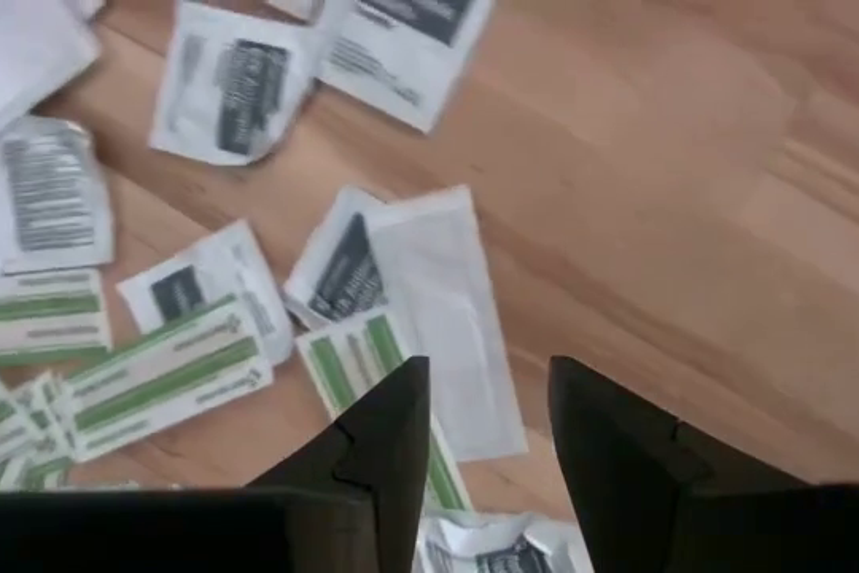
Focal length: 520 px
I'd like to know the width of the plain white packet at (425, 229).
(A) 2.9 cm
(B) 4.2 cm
(A) 2.9 cm
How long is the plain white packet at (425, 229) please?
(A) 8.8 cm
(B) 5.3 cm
(A) 8.8 cm
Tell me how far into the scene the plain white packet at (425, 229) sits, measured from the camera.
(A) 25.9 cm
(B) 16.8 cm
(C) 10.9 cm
(B) 16.8 cm
